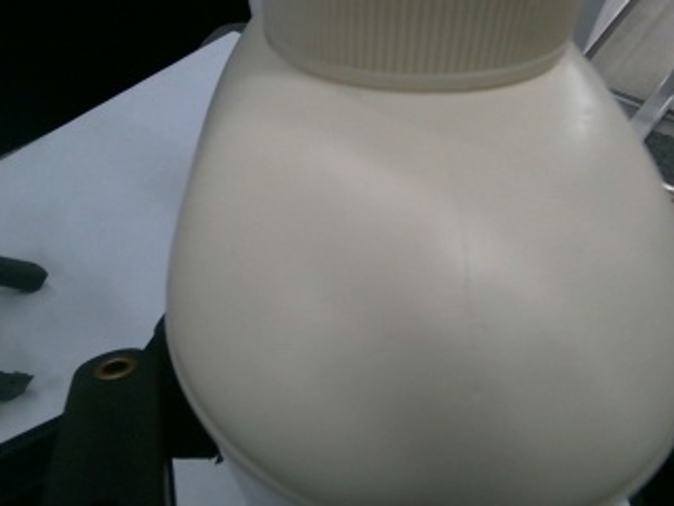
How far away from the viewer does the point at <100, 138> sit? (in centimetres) 44.9 centimetres
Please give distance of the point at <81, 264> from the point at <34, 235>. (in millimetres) 58 millimetres
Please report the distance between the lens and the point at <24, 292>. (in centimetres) 34.4 centimetres
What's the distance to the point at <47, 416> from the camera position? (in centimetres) 28.8 centimetres
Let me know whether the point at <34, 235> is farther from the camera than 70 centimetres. no
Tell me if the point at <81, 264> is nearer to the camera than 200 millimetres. no
